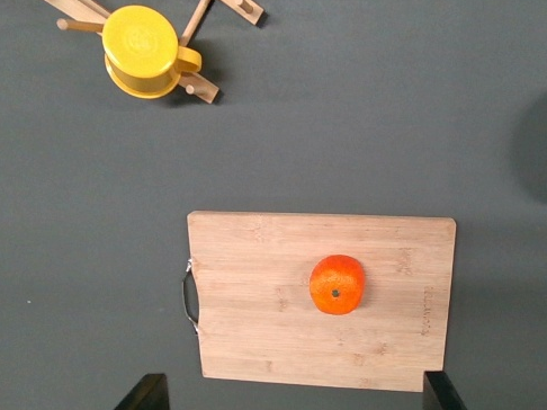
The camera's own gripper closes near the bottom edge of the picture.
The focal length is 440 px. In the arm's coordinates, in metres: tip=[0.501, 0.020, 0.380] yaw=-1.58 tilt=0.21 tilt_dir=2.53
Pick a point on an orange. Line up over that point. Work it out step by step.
Orange: pixel (338, 275)
Where the gripper would land: (353, 205)
Gap right in the picture ≈ -0.014 m
Gap up in the picture ≈ -0.069 m
Picture right, in the arm's axes = (cos(yaw), sin(yaw)) = (cos(-1.58), sin(-1.58)) = (-0.009, -1.000)
Picture up, in the arm's axes = (-sin(yaw), cos(yaw)) = (1.000, -0.009)
Move = gap right × picture right + gap up × picture up = -0.014 × (-0.009, -1.000) + (-0.069) × (1.000, -0.009) = (-0.069, 0.015) m
Goal = tip + move = (0.501, 0.020) + (-0.069, 0.015) = (0.432, 0.035) m
Length of the move = √((-0.069)² + 0.015²) = 0.071 m
Lined up to begin with (within 0.02 m)? 0.071 ≥ 0.02, so no
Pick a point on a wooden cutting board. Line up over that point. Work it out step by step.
Wooden cutting board: pixel (262, 329)
Where the gripper would land: (353, 205)
Gap right in the picture ≈ -0.121 m
Gap up in the picture ≈ -0.166 m
Picture right, in the arm's axes = (cos(yaw), sin(yaw)) = (cos(-1.58), sin(-1.58)) = (-0.009, -1.000)
Picture up, in the arm's axes = (-sin(yaw), cos(yaw)) = (1.000, -0.009)
Move = gap right × picture right + gap up × picture up = -0.121 × (-0.009, -1.000) + (-0.166) × (1.000, -0.009) = (-0.165, 0.122) m
Goal = tip + move = (0.501, 0.020) + (-0.165, 0.122) = (0.336, 0.142) m
Length of the move = √((-0.165)² + 0.122²) = 0.205 m
Lined up to begin with (within 0.02 m)? 0.205 ≥ 0.02, so no
